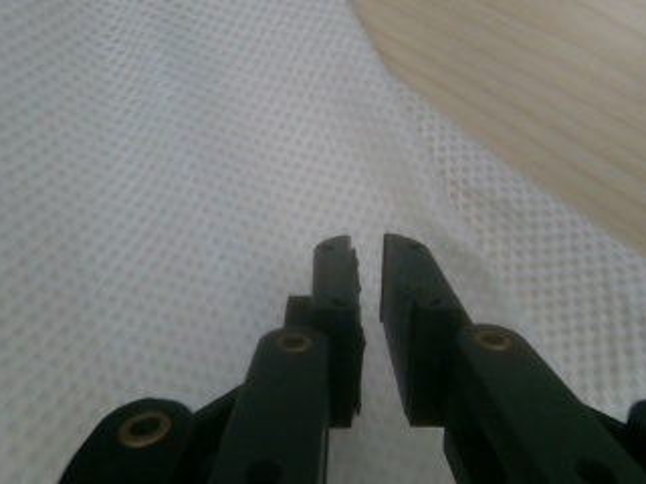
**Question:** Please report the distance between the lens and the cloth seen at (150, 152). Reply in plain English.
**Answer:** As far as I can tell, the cloth seen at (150, 152) is 14.0 cm from the camera.

**Question:** Tell me how far into the scene the surface at (330, 152) sits, measured from the camera. Reply in plain English.
**Answer:** The surface at (330, 152) sits 13.6 cm from the camera.

**Question:** Of the surface at (315, 101) and the surface at (235, 341), which lies nearer to the camera? Reply in plain English.
**Answer:** Of the surface at (315, 101) and the surface at (235, 341), the one in front from the camera's view is the surface at (235, 341).

